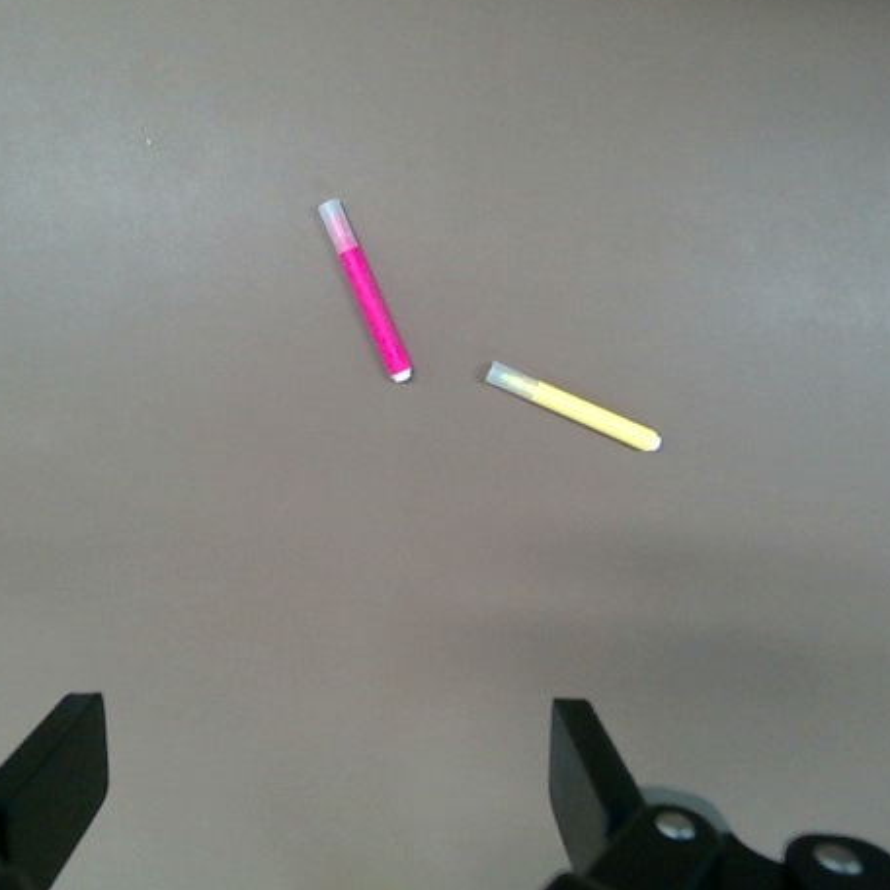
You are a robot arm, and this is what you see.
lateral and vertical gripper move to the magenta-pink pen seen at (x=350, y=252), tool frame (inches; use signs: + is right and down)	(-0.4, -5.8)
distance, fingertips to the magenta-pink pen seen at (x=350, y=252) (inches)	15.9
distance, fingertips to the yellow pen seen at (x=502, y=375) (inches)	15.8
